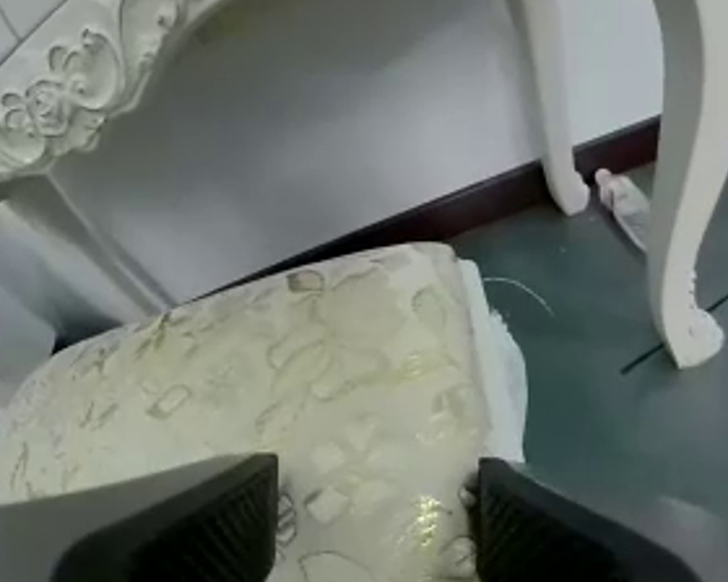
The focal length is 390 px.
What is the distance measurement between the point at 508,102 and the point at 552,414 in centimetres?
53.5

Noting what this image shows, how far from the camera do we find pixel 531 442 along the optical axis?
48.9 cm

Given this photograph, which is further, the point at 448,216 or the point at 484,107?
the point at 448,216

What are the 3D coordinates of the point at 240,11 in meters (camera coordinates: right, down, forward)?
(-0.195, -0.431, 0.519)

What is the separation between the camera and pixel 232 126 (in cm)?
65.2

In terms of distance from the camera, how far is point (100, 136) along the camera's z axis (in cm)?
24.8

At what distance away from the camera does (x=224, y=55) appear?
56.6 cm

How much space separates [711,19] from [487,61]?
1.526 ft

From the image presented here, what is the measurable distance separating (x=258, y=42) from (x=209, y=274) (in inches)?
20.30

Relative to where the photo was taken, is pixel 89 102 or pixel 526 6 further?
pixel 526 6

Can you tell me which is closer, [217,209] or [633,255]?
[633,255]

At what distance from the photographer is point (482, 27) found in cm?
55.6

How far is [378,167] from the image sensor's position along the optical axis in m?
0.727

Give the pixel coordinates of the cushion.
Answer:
(276, 372)

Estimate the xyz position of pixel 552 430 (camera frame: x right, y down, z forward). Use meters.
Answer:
(0.253, 0.190, 0.487)

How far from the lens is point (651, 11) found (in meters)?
0.513

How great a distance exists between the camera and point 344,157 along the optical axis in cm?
70.8

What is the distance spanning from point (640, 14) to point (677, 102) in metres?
0.491
